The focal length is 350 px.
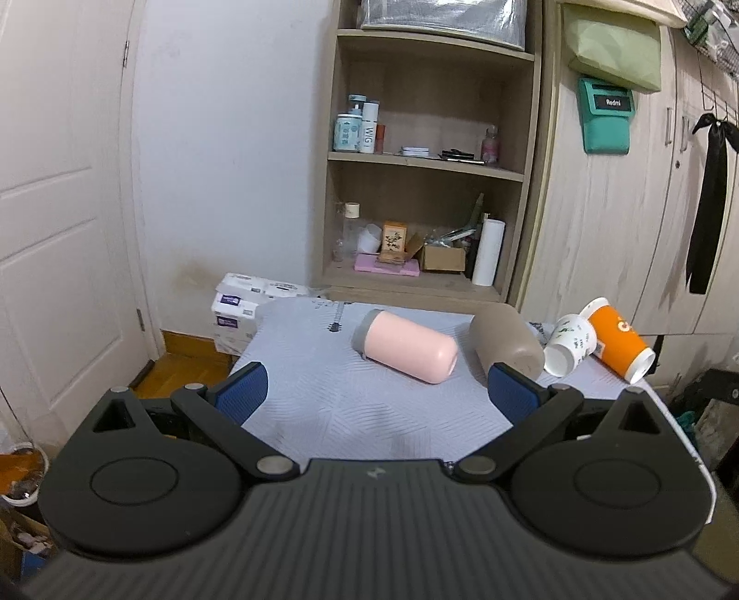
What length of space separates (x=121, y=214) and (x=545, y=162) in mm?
1375

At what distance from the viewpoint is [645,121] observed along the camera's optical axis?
559 mm

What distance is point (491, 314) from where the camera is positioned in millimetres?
428

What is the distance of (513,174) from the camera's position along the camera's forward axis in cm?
71.8

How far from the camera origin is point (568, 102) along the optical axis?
0.579 m

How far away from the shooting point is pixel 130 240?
1.088m

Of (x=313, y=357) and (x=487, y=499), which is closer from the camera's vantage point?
(x=487, y=499)

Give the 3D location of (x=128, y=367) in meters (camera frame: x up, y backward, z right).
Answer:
(-0.344, -1.117, -1.008)

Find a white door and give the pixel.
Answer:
(60,230)

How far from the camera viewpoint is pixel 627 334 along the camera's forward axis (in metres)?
0.400

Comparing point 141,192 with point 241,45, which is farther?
point 141,192

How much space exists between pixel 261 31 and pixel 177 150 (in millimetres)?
521

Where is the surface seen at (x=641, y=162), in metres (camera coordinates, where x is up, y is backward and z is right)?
(0.290, -0.601, 0.643)

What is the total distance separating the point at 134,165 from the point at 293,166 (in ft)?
2.166

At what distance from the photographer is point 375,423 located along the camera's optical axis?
323mm

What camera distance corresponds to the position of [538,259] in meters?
0.726

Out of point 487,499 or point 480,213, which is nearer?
point 487,499

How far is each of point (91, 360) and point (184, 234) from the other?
0.611m
